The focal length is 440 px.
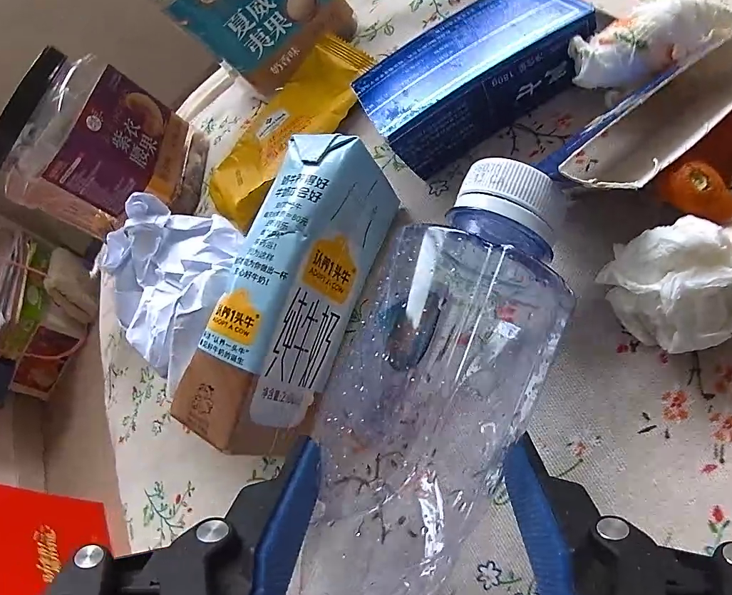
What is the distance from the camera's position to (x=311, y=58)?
247 millimetres

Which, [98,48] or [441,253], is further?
[98,48]

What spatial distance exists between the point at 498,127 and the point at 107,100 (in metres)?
0.25

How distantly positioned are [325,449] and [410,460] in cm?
2.4

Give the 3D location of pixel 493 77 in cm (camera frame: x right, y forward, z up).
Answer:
(4.8, 15.4, 8.8)

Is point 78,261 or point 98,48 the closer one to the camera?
point 98,48

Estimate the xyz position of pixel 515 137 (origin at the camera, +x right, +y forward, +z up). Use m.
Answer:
(0.064, 0.178, 0.072)

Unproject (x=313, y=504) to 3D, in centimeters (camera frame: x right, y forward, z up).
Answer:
(-1.4, 10.2, -5.2)

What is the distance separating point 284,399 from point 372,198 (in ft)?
0.27

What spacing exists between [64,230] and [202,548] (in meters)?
1.25

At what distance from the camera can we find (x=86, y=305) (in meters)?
0.96

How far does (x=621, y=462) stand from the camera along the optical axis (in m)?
0.11

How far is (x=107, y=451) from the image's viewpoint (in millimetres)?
745

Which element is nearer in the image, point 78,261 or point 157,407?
point 157,407

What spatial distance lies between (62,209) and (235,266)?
0.22 m

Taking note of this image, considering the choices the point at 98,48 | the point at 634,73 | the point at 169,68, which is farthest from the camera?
the point at 169,68

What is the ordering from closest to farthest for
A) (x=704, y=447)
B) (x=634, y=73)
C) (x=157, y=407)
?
(x=704, y=447) < (x=634, y=73) < (x=157, y=407)

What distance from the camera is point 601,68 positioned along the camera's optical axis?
5.41 inches

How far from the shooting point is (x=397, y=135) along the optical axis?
16.2cm

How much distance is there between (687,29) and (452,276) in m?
0.15

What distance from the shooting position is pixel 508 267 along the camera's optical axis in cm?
10.1

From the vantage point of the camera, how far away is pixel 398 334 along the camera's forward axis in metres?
0.11

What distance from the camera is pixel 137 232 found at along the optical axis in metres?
0.18
